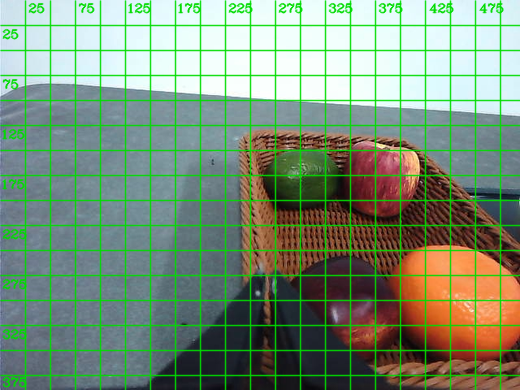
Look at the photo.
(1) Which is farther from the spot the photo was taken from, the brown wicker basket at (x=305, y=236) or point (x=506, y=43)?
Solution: Point (x=506, y=43)
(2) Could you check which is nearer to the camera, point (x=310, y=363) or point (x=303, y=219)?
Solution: Point (x=310, y=363)
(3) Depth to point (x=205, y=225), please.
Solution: 355 mm
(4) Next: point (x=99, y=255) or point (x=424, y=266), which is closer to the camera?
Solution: Point (x=424, y=266)
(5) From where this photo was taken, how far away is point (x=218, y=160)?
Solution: 477 mm
